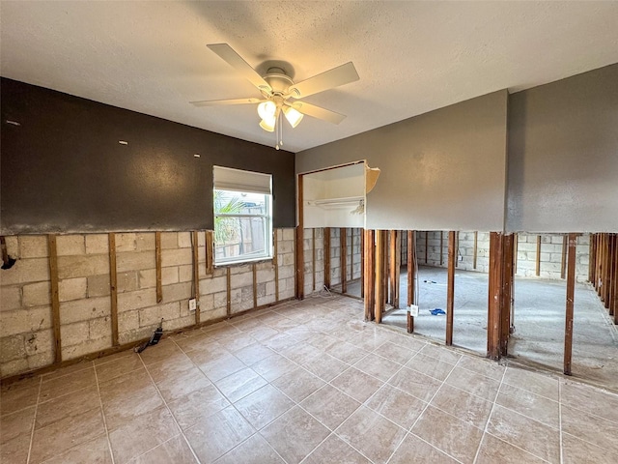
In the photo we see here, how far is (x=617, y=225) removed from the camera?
6.49 ft

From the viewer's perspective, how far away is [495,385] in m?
2.07

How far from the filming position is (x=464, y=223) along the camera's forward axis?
256cm

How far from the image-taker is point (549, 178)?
221 centimetres

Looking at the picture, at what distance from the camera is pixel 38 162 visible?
2.25 meters

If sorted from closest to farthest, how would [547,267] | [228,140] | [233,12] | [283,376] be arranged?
[233,12] → [283,376] → [228,140] → [547,267]

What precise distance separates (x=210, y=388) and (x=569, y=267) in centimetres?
326

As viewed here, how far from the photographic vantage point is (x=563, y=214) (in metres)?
2.17

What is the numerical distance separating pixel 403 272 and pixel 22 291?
703cm

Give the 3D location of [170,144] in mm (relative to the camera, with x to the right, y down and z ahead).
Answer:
(-1666, -1051, 2996)

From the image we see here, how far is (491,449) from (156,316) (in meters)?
3.23

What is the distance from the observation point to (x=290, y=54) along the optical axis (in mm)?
1765

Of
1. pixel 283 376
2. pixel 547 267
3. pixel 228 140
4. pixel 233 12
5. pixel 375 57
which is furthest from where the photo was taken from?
pixel 547 267

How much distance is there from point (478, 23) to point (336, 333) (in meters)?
3.03

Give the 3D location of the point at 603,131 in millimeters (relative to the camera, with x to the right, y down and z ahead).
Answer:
(2351, -799, 1992)

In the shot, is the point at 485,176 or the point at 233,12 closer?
the point at 233,12

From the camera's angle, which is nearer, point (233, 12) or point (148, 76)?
point (233, 12)

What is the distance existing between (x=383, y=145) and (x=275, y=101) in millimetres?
1750

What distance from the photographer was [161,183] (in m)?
2.95

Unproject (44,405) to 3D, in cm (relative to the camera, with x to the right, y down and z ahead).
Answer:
(-200, 131, 188)

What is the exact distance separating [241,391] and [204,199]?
2288 millimetres

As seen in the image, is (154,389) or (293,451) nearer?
(293,451)

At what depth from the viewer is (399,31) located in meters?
1.58
